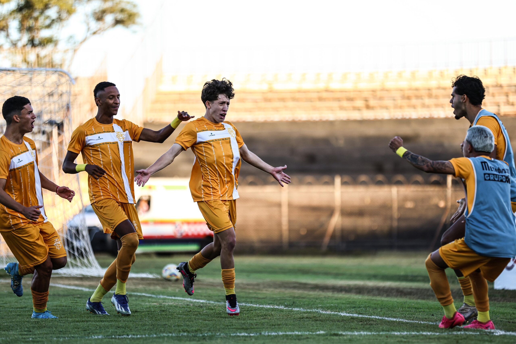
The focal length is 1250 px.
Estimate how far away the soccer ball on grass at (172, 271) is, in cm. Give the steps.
Endpoints: (161, 274), (181, 274)
Actual span ≈ 32.1 cm
Span in the image = 181 - 161 = 20 px
Depth = focal length × actual span / span in the image = 1250 × 32.1 / 20 = 2006.2 cm
